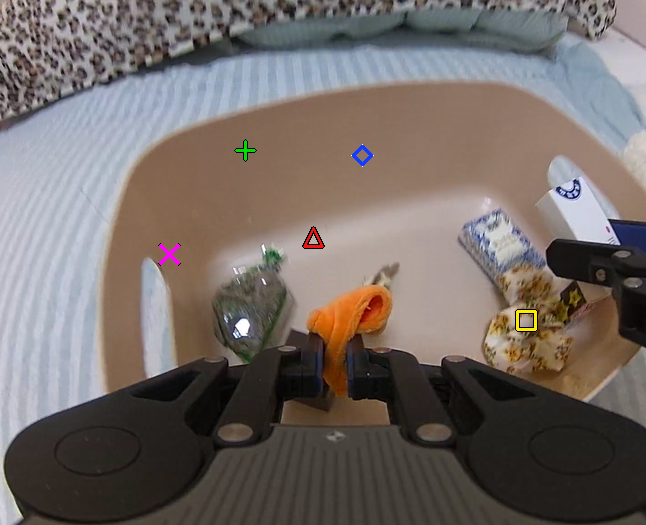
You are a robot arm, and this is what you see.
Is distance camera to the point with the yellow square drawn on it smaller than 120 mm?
Nope.
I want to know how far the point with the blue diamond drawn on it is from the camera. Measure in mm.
229 mm.
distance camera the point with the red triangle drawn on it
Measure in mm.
264 mm.
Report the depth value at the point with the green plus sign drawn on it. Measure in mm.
198 mm.
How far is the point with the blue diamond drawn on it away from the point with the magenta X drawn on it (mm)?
145 mm.
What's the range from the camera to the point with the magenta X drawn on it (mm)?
188 mm.
